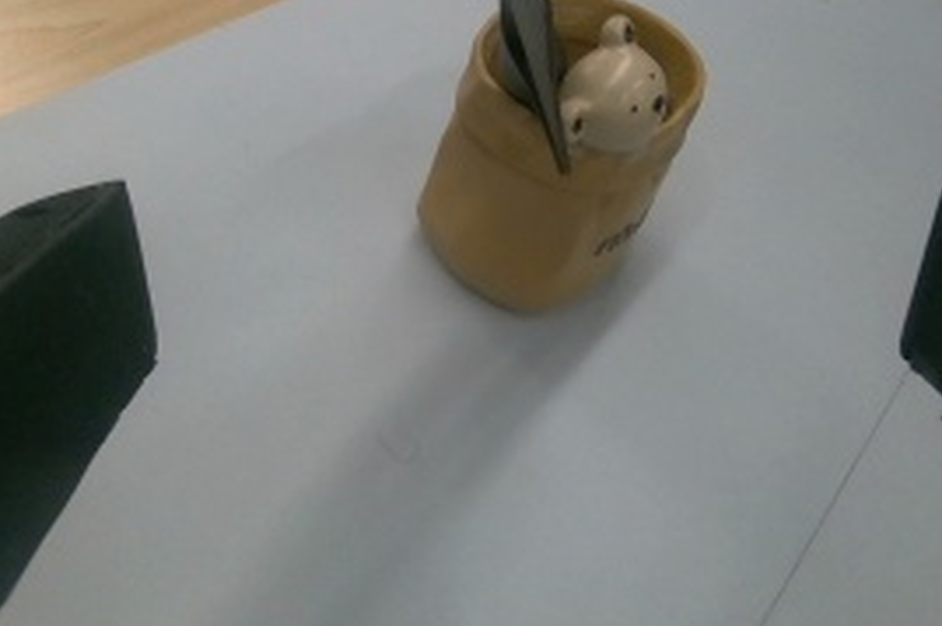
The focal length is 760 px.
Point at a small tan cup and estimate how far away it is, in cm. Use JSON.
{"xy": [527, 229], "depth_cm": 23.2}
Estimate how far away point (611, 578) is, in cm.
21.5
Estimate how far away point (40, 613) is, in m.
0.183
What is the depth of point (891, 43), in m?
0.420
